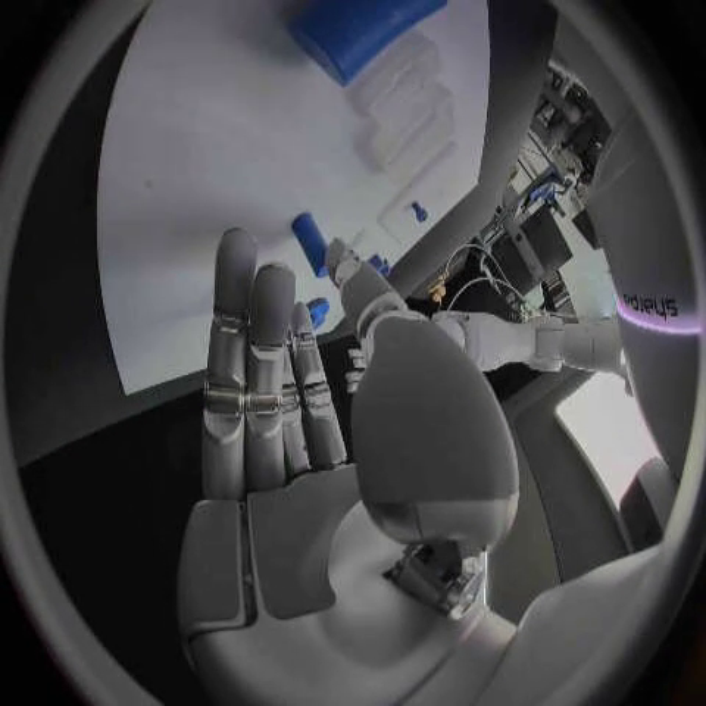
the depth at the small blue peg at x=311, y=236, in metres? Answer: ~0.134 metres
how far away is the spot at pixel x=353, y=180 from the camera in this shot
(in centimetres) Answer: ~13.8 centimetres
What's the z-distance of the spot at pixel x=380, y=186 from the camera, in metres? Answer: ~0.158 metres
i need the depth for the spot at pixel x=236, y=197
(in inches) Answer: ~3.8 inches
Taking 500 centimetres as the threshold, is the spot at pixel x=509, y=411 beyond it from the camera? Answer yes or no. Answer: No
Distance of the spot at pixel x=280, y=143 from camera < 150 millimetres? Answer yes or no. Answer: Yes
